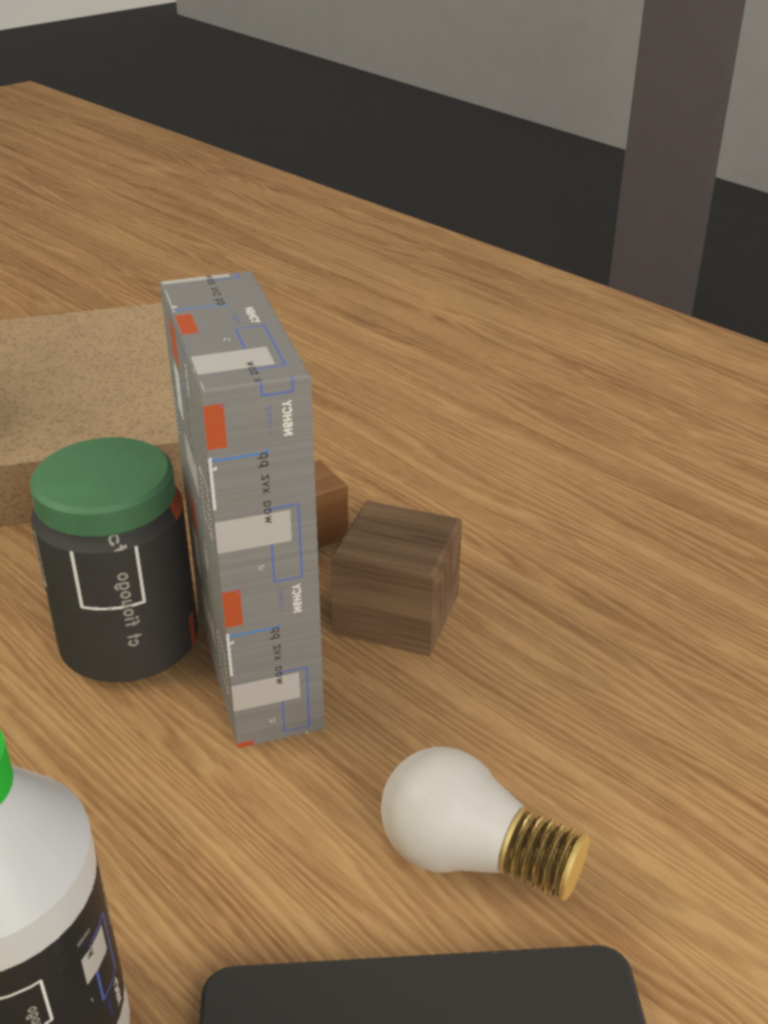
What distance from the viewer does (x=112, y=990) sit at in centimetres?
35.7

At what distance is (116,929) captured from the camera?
41.0 cm

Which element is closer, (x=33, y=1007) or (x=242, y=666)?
(x=33, y=1007)

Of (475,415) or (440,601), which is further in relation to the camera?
(475,415)

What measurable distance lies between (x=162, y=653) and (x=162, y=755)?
50 mm

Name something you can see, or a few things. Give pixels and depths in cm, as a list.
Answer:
- jar (114, 558): 47.1 cm
- box (249, 500): 41.4 cm

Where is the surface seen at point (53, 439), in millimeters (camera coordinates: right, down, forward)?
(-183, -40, 620)

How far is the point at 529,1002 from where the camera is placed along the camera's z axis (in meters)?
0.38

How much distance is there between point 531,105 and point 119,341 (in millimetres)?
3336

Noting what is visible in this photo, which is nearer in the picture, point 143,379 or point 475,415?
point 143,379

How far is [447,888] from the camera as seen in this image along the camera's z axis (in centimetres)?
42.5

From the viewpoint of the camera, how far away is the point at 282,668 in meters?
0.47

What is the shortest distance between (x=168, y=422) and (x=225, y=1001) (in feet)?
1.13

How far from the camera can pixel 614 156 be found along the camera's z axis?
11.322 feet

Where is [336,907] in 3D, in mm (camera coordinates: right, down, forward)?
(-18, 148, 418)

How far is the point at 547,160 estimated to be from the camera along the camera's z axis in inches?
134.50

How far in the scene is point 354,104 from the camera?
3.93 m

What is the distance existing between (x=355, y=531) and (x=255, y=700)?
10.1cm
